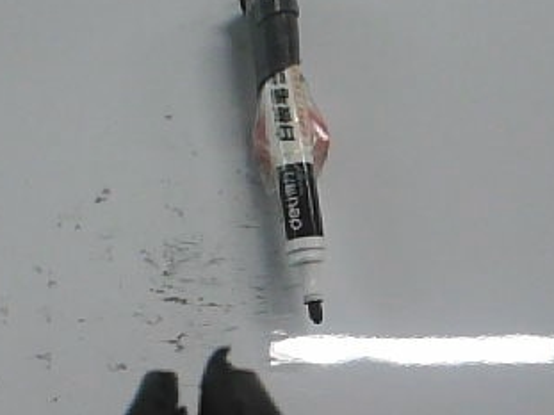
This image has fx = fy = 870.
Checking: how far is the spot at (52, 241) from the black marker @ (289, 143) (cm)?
About 10.0 cm
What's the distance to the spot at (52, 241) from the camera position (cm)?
About 33.6 cm
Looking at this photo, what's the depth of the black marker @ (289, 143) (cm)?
About 32.6 cm
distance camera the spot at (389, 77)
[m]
About 0.360 m
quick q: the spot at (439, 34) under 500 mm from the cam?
Yes
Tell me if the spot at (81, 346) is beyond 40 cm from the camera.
No
